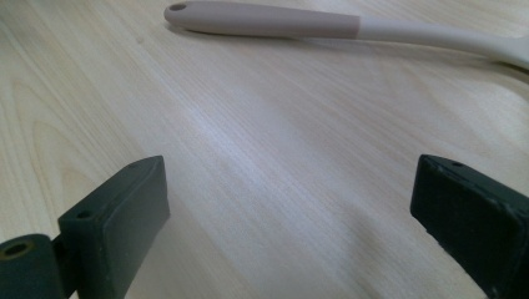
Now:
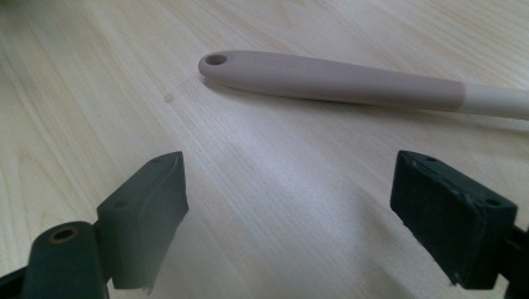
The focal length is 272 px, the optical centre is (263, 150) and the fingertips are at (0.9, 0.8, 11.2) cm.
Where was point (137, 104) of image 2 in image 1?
[114, 45]
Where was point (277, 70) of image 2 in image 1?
[224, 12]
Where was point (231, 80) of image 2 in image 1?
[189, 22]
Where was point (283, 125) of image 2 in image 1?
[230, 56]
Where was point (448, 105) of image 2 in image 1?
[347, 34]
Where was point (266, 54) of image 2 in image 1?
[217, 2]
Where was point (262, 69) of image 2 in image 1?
[213, 12]
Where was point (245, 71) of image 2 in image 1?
[199, 14]
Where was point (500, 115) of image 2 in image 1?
[388, 40]
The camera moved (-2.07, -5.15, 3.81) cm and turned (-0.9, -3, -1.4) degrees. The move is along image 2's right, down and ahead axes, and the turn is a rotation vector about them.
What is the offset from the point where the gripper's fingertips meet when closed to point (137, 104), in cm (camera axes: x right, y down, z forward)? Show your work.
Match in image 1: (114, 45)
Lens distortion: small
Corrected for the turn = (114, 45) rotated by (0.9, 3, 1.4) degrees = (134, 40)
Parallax in y = 40 - 104 = -64 px
Pixels from centre = 40 - 150 = -110 px
Depth = (focal length * move down - pixels from centre * move ahead) / parallax = (272 * (-5.15) - (-110) * 3.81) / (-64) = (-1400.8 - (-419.1)) / (-64) = -981.7 / (-64) = 15.3 cm
Right of the camera = (x - centre x) * depth / focal length = (137 - 263) * 15.3 / 272 = -7.1 cm
Down from the camera = (y - centre y) * depth / focal length = (104 - 150) * 15.3 / 272 = -2.6 cm
From the fingertips = (right, down, depth) - fingertips = (-7.1, -2.6, 15.3) - (0.9, 0.8, 11.2) = (-8.0, -3.4, 4.1) cm
If I closed now, would that point be between the fingertips? no
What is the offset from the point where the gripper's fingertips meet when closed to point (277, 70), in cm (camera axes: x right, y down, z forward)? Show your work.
Match in image 1: (224, 12)
Lens distortion: small
Corrected for the turn = (224, 12) rotated by (0.9, 3, 1.4) degrees = (242, 7)
Parallax in y = 7 - 70 = -63 px
Pixels from centre = 7 - 150 = -143 px
Depth = (focal length * move down - pixels from centre * move ahead) / parallax = (272 * (-5.15) - (-143) * 3.81) / (-63) = (-1400.8 - (-544.83)) / (-63) = -855.97 / (-63) = 13.6 cm
Right of the camera = (x - centre x) * depth / focal length = (277 - 263) * 13.6 / 272 = 0.7 cm
Down from the camera = (y - centre y) * depth / focal length = (70 - 150) * 13.6 / 272 = -4.0 cm
From the fingertips = (right, down, depth) - fingertips = (0.7, -4.0, 13.6) - (0.9, 0.8, 11.2) = (-0.2, -4.8, 2.4) cm
If I closed now, would that point be between the fingertips? no
